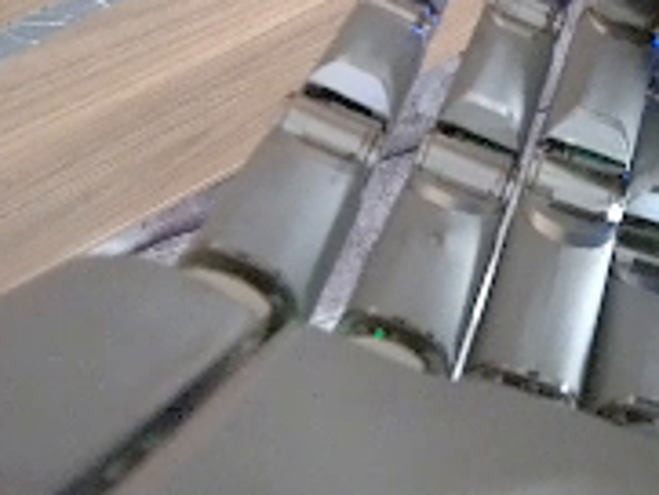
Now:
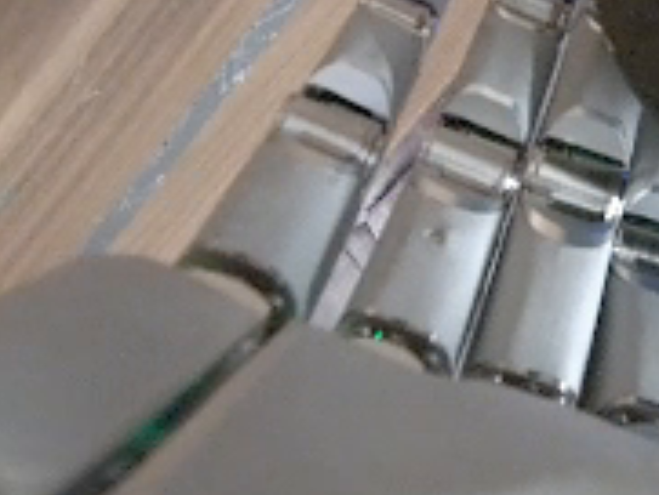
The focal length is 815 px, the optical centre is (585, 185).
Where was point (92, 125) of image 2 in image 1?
out of view
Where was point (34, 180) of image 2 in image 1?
out of view
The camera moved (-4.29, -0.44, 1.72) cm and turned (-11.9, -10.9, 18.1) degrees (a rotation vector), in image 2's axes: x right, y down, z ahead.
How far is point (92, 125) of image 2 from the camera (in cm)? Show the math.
Same point in image 1: out of view, so can't triangulate
Estimated depth ≈ 26.8 cm
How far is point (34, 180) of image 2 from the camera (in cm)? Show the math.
Same point in image 1: out of view, so can't triangulate
Estimated depth ≈ 26.6 cm
